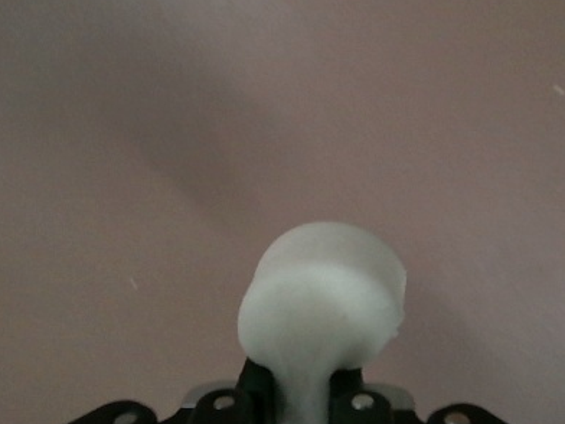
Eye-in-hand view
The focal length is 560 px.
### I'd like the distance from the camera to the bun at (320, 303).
I'd say 13.1 cm.

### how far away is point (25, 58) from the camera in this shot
29.5 cm.

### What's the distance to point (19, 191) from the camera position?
Estimated at 30.6 cm.

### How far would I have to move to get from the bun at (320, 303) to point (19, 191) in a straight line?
Close to 22.9 cm.

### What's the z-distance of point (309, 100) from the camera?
28.2 cm from the camera.

